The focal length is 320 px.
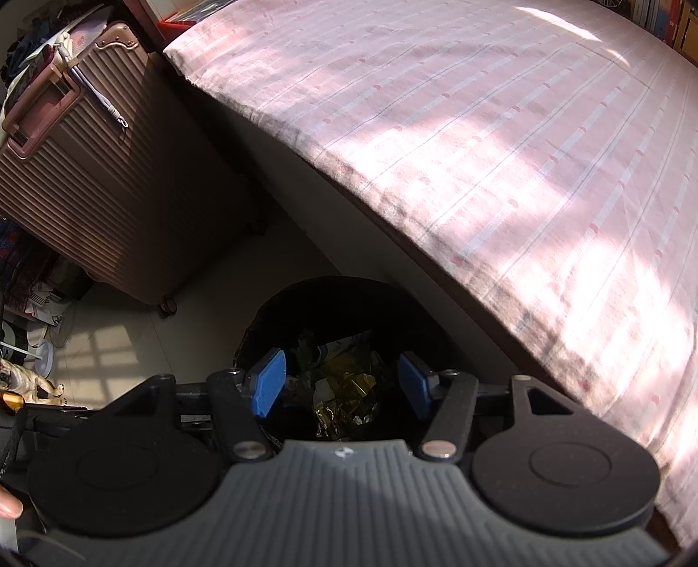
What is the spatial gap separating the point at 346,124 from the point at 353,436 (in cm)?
44.2

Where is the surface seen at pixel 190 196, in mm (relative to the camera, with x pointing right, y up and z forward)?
(-397, 210, 760)

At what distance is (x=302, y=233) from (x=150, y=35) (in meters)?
0.716

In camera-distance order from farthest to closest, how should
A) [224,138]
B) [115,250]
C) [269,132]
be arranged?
[224,138] > [115,250] > [269,132]

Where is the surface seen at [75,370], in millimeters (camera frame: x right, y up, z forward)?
(-1162, -399, 1009)

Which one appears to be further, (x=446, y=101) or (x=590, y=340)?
(x=446, y=101)

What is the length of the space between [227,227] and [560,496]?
97.9 cm

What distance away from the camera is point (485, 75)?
7.72 inches

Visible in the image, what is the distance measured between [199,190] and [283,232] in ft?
1.004

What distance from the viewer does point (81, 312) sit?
1.118m

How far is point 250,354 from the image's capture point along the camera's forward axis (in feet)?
1.557

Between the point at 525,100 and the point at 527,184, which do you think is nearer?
the point at 527,184

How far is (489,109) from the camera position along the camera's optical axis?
7.13 inches

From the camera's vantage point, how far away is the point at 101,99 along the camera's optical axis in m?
0.422

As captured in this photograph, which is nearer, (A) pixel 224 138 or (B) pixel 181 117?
(B) pixel 181 117

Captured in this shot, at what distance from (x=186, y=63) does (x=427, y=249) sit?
0.366 metres

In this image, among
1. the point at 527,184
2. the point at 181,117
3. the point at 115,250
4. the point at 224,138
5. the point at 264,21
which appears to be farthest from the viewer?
the point at 224,138

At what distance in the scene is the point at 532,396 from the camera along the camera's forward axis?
0.238ft

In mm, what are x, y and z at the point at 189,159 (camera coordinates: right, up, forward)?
(-371, 283, 683)

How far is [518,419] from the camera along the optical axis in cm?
6.1

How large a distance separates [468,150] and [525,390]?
0.146 m

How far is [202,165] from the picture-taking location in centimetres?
71.9

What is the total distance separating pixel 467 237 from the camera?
0.495ft
